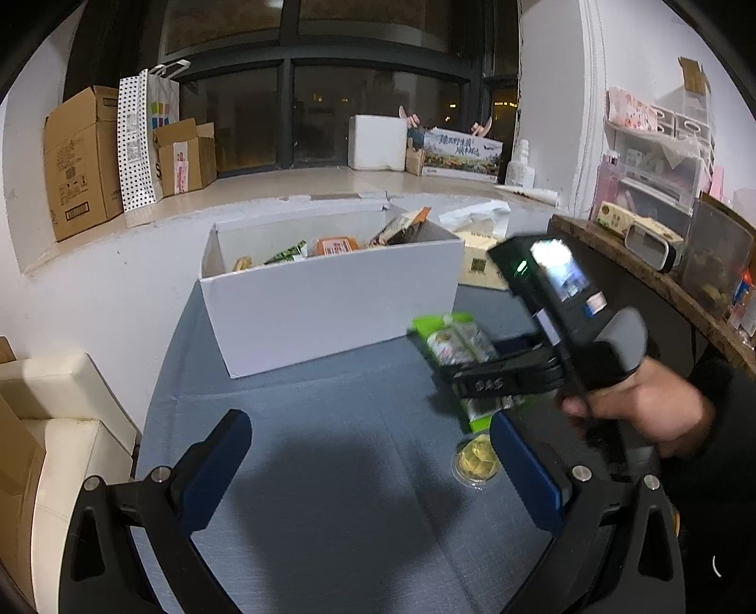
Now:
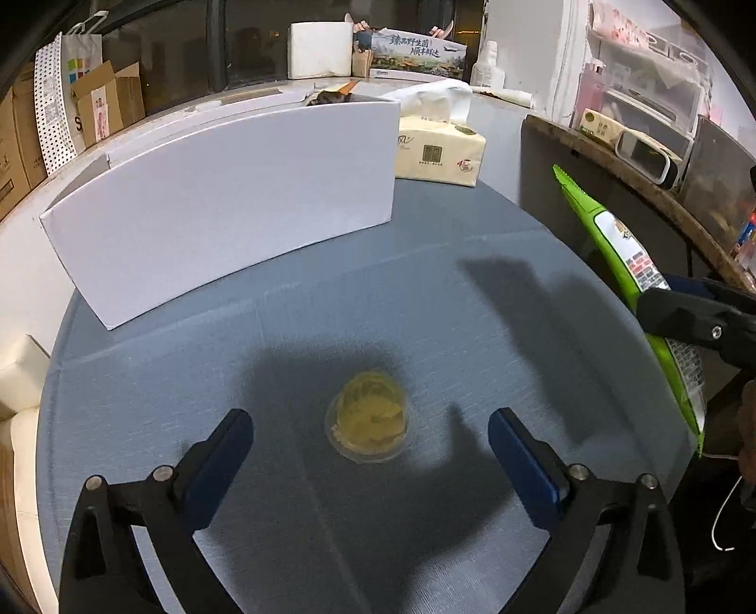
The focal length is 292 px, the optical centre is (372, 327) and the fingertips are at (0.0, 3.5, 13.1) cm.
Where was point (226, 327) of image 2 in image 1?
[342, 391]
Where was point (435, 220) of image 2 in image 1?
[480, 322]
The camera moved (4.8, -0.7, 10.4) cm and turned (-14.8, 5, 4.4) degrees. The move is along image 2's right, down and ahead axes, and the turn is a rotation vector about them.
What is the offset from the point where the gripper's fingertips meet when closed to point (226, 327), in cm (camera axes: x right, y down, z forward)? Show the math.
Match in image 1: (342, 391)
Lens distortion: too large to triangulate
Depth ≈ 18.2 cm
Right of the camera ≈ -10.0 cm
Down from the camera ≈ 0.0 cm
From the fingertips = (right, down, depth) - fingertips = (-10.0, 0.0, 18.2) - (0.0, 3.5, 13.1) = (-10.0, -3.5, 5.1) cm
Would the fingertips close on that exact spot? no
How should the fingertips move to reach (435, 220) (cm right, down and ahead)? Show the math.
Match in image 1: (480, 322)
Lens distortion: too large to triangulate
Depth ≈ 28.1 cm
Right of the camera ≈ 6.5 cm
Down from the camera ≈ -11.1 cm
From the fingertips = (right, down, depth) - fingertips = (6.5, -11.1, 28.1) - (0.0, 3.5, 13.1) = (6.5, -14.6, 15.0) cm
Would the fingertips close on that exact spot? no
